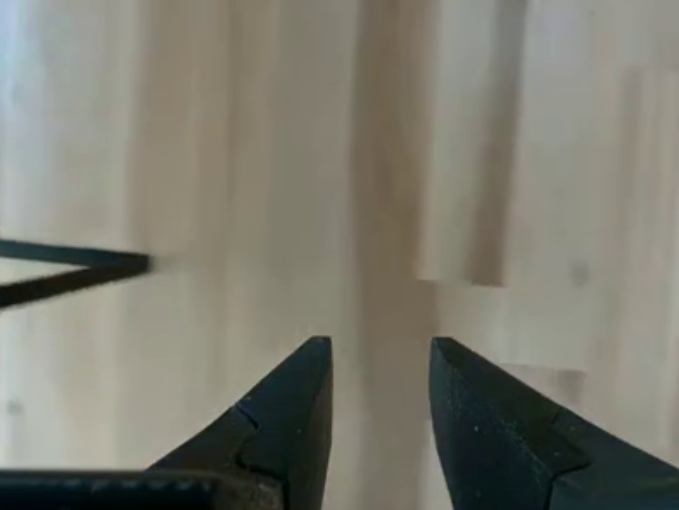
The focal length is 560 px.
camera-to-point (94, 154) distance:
338 millimeters
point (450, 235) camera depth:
299 millimeters
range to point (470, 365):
90 millimeters
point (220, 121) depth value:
322 millimeters
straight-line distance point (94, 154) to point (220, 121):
83 millimeters
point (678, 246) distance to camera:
278 millimeters
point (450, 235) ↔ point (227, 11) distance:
179 millimeters
